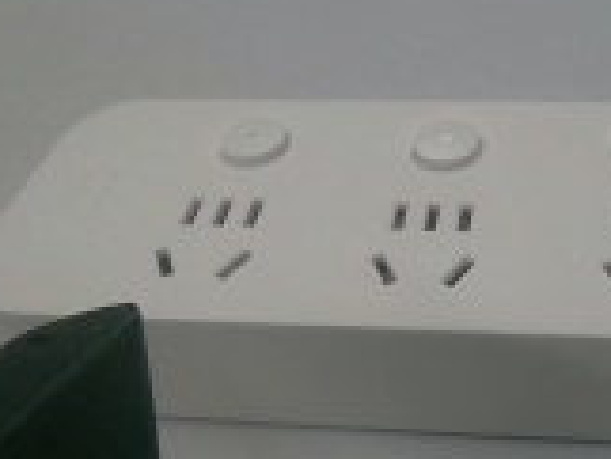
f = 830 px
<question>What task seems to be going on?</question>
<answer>A gripper seems to be positioned near the device, perhaps to press a button or plug something in.</answer>
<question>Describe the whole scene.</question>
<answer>A white power strip with rounded corners sits in front of a plain greyish background. Its top has slotted sockets with a round white button above each of the two fully visible groups. A dark, pointed gripper finger reaches in from the lower left, and the image is slightly blurry.</answer>
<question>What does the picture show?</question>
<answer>It shows a white power strip with sockets and round buttons, with a dark pointed shape at the lower left.</answer>
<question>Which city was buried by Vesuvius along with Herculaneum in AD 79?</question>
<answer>Pompeii was buried by the eruption of Vesuvius in AD 79.</answer>
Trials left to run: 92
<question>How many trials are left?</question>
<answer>There are 92 trials left to run.</answer>
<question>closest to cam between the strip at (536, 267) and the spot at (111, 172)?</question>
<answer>strip at (536, 267)</answer>
